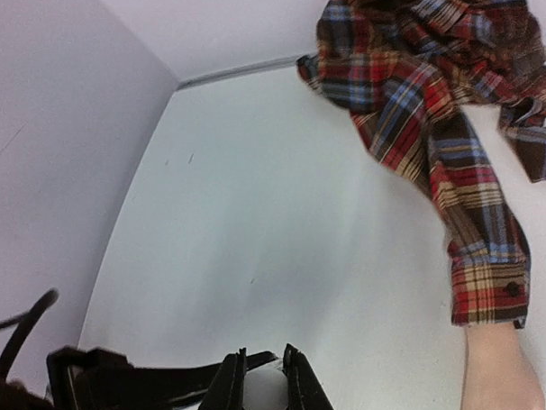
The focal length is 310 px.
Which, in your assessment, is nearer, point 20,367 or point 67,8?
point 20,367

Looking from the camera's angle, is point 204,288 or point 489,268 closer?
point 489,268

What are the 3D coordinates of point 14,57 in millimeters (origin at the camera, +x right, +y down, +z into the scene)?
(-437, -253, 357)

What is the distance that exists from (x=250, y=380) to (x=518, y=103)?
397mm

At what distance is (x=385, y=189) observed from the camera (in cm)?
34.9

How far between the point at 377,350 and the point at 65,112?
0.61m

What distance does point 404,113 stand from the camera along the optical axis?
29.9 cm

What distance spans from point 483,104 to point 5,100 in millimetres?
715

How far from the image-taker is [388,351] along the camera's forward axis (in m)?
0.27

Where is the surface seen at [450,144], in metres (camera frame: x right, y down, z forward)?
(0.182, -0.062, 0.280)

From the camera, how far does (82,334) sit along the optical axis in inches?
18.89

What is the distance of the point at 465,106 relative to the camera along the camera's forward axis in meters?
0.34

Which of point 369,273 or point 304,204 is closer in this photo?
point 369,273

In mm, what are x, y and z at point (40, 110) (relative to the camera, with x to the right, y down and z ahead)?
(-405, -166, 418)

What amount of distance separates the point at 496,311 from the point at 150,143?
0.65m

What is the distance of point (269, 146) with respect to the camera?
0.46 meters

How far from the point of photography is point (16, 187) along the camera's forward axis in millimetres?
394

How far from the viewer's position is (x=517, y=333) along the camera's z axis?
0.22 meters

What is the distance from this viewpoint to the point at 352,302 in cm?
31.2

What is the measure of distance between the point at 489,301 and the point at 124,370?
0.864ft

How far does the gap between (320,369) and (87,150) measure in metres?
0.54

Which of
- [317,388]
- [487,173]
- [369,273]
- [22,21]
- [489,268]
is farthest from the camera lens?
[22,21]

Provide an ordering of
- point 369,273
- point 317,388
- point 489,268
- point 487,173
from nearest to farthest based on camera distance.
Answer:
point 317,388 → point 489,268 → point 487,173 → point 369,273
